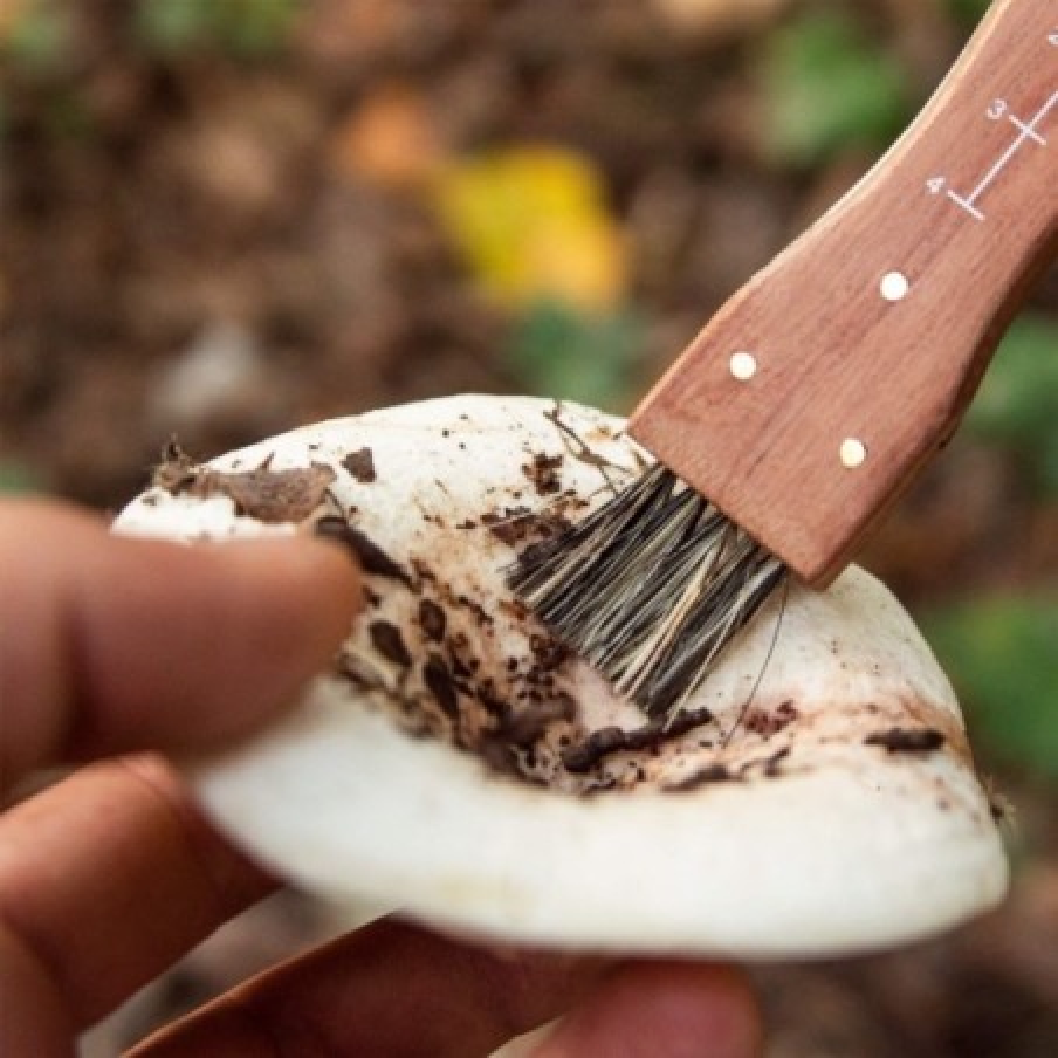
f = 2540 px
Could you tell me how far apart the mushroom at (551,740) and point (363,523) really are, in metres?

0.031 metres

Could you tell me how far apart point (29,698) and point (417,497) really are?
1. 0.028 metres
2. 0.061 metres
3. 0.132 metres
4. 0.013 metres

2

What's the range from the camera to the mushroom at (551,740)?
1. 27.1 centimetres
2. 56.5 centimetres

1

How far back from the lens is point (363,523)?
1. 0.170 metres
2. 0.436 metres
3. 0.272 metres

3

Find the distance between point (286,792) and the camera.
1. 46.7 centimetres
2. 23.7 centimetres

2

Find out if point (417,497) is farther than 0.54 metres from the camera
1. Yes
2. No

2

